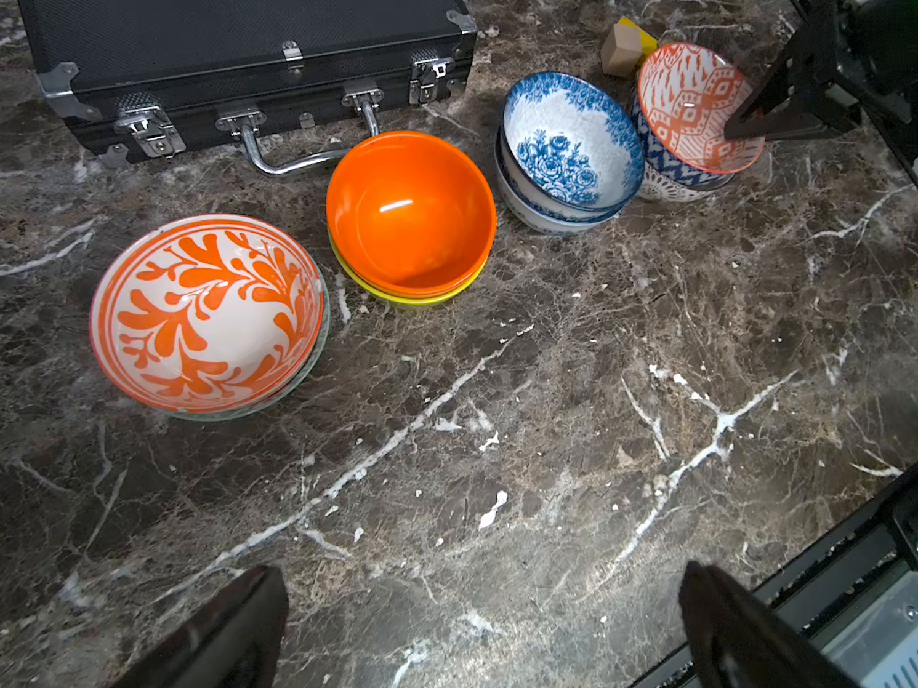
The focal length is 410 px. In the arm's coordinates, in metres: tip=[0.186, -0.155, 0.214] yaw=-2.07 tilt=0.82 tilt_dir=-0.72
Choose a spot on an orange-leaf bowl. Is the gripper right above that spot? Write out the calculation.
Orange-leaf bowl: pixel (209, 312)
Where the gripper would land: (416, 529)
Error right in the picture ≈ -0.140 m
Error up in the picture ≈ 0.125 m
Picture right, in the arm's axes = (cos(yaw), sin(yaw)) = (cos(-2.07), sin(-2.07)) = (-0.479, -0.878)
Picture up, in the arm's axes = (-sin(yaw), cos(yaw)) = (0.878, -0.479)
Move = error right × picture right + error up × picture up = -0.140 × (-0.479, -0.878) + 0.125 × (0.878, -0.479) = (0.177, 0.063) m
Target = tip + move = (0.186, -0.155) + (0.177, 0.063) = (0.363, -0.092) m
Distance to move = √(0.177² + 0.063²) = 0.188 m
Lined up (within 0.02 m)? 0.188 ≥ 0.02, so no
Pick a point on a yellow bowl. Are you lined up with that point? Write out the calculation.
Yellow bowl: pixel (414, 301)
Where the gripper would land: (416, 529)
Error right in the picture ≈ -0.012 m
Error up in the picture ≈ 0.132 m
Picture right, in the arm's axes = (cos(yaw), sin(yaw)) = (cos(-2.07), sin(-2.07)) = (-0.479, -0.878)
Picture up, in the arm's axes = (-sin(yaw), cos(yaw)) = (0.878, -0.479)
Move = error right × picture right + error up × picture up = -0.012 × (-0.479, -0.878) + 0.132 × (0.878, -0.479) = (0.122, -0.053) m
Target = tip + move = (0.186, -0.155) + (0.122, -0.053) = (0.308, -0.208) m
Distance to move = √(0.122² + (-0.053)²) = 0.133 m
Lined up (within 0.02 m)? 0.133 ≥ 0.02, so no
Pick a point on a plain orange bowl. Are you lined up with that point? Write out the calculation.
Plain orange bowl: pixel (410, 213)
Where the gripper would land: (416, 529)
Error right in the picture ≈ -0.016 m
Error up in the picture ≈ 0.208 m
Picture right, in the arm's axes = (cos(yaw), sin(yaw)) = (cos(-2.07), sin(-2.07)) = (-0.479, -0.878)
Picture up, in the arm's axes = (-sin(yaw), cos(yaw)) = (0.878, -0.479)
Move = error right × picture right + error up × picture up = -0.016 × (-0.479, -0.878) + 0.208 × (0.878, -0.479) = (0.190, -0.086) m
Target = tip + move = (0.186, -0.155) + (0.190, -0.086) = (0.376, -0.241) m
Distance to move = √(0.190² + (-0.086)²) = 0.209 m
Lined up (within 0.02 m)? 0.209 ≥ 0.02, so no
